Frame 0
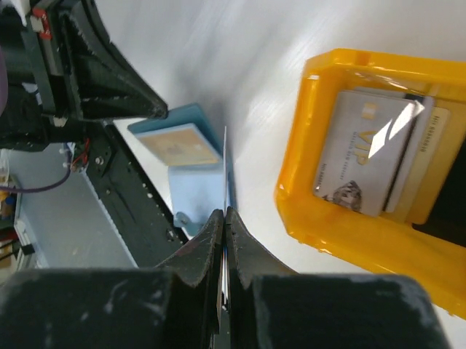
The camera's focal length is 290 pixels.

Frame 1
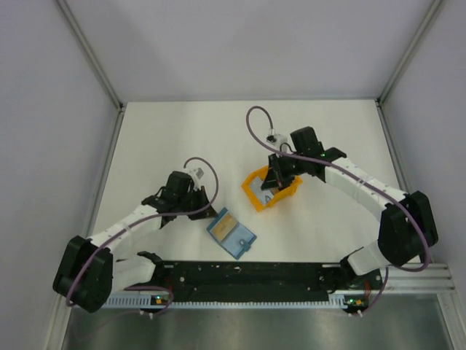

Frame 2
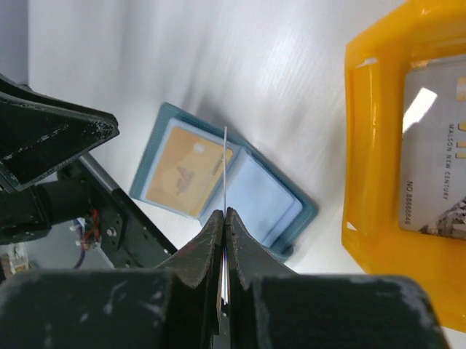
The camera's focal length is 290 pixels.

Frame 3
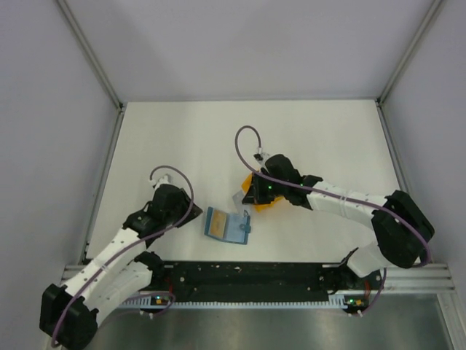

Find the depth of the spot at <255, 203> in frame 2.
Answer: Approximately 240mm.
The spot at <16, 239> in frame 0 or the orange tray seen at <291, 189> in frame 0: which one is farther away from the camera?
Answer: The spot at <16, 239> in frame 0.
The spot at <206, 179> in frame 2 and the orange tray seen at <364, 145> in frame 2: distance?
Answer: Approximately 142mm.
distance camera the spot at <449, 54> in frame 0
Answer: Approximately 190mm.
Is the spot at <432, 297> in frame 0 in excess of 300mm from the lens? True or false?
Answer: False.
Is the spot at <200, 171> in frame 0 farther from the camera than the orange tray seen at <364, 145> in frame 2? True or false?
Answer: True.
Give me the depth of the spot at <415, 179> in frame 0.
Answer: Approximately 201mm.
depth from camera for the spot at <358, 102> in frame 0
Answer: Approximately 210mm.
